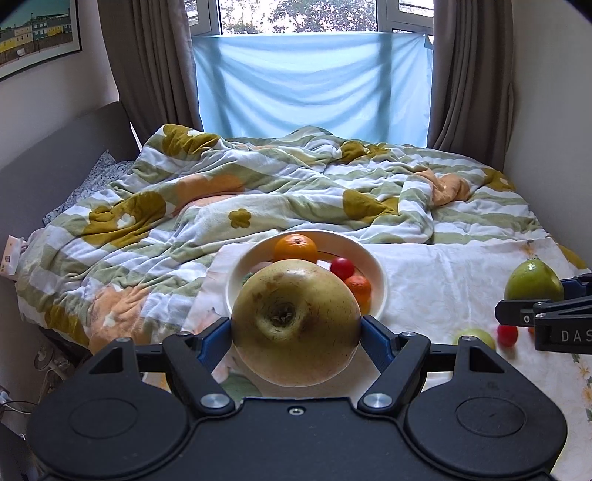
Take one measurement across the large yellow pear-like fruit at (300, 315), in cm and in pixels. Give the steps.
Physical size ~ 6.0 cm
Endpoints: (266, 380), (325, 269)
Size in pixels = sqrt((325 - 266)**2 + (380 - 269)**2) = 126 px
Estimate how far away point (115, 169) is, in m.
1.045
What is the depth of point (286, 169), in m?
0.921
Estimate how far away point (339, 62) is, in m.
1.139
